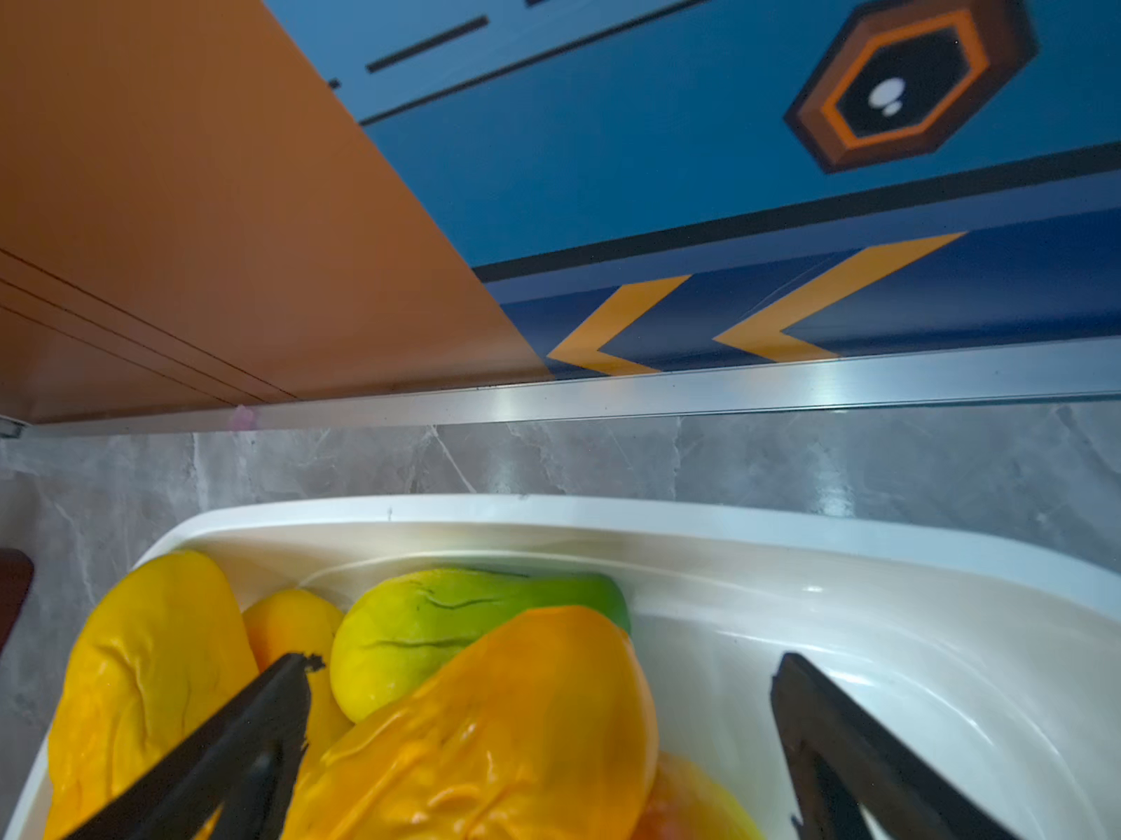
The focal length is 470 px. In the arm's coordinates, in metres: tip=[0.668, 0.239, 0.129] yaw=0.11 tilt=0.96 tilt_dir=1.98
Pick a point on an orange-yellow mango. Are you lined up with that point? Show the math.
Orange-yellow mango: pixel (500, 734)
Going straight down, the gripper lands at: (583, 672)
Error right in the image ≈ -0.016 m
Error up in the image ≈ -0.012 m
Image right, in the arm's axes = (cos(yaw), sin(yaw)) = (cos(0.11), sin(0.11)) = (0.994, 0.110)
Image up, in the arm's axes = (-sin(yaw), cos(yaw)) = (-0.110, 0.994)
Move = error right * image right + error up * image up = -0.016 * (0.994, 0.110) + (-0.012) * (-0.110, 0.994) = (-0.015, -0.014) m
New position = tip + move = (0.668, 0.239) + (-0.015, -0.014) = (0.653, 0.225) m
Length of the move = sqrt((-0.015)^2 + (-0.014)^2) = 0.021 m
Lined up (within 0.02 m)? 0.021 >= 0.02, so no
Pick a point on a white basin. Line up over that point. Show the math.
White basin: pixel (611, 512)
Going straight down, the gripper lands at: (583, 672)
Error right in the image ≈ 0.008 m
Error up in the image ≈ 0.037 m
Image right, in the arm's axes = (cos(yaw), sin(yaw)) = (cos(0.11), sin(0.11)) = (0.994, 0.110)
Image up, in the arm's axes = (-sin(yaw), cos(yaw)) = (-0.110, 0.994)
Move = error right * image right + error up * image up = 0.008 * (0.994, 0.110) + 0.037 * (-0.110, 0.994) = (0.004, 0.038) m
New position = tip + move = (0.668, 0.239) + (0.004, 0.038) = (0.672, 0.277) m
Length of the move = sqrt(0.004^2 + 0.038^2) = 0.038 m
Lined up before the move (within 0.02 m)? 0.038 >= 0.02, so no
